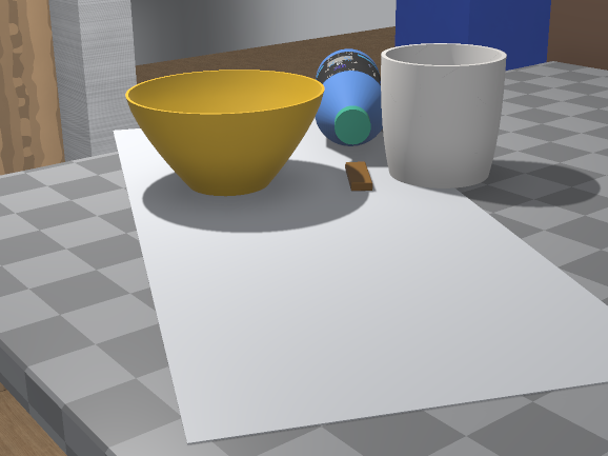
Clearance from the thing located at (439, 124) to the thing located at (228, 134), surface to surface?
Roughly 2 in.
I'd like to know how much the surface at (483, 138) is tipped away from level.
Roughly 84 deg.
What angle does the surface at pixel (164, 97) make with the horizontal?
Roughly 66 deg.
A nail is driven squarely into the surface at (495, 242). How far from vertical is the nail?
Roughly 0 deg.
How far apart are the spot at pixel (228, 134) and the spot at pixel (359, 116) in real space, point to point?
Roughly 6 in.
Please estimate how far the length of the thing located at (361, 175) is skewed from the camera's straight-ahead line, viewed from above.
Roughly 2 deg.
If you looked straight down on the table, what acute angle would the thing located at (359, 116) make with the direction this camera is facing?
Roughly 2 deg.
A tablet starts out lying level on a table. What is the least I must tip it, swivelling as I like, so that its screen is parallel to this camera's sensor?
Roughly 69 deg.
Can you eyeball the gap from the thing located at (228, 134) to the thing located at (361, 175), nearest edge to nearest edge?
Roughly 2 in.
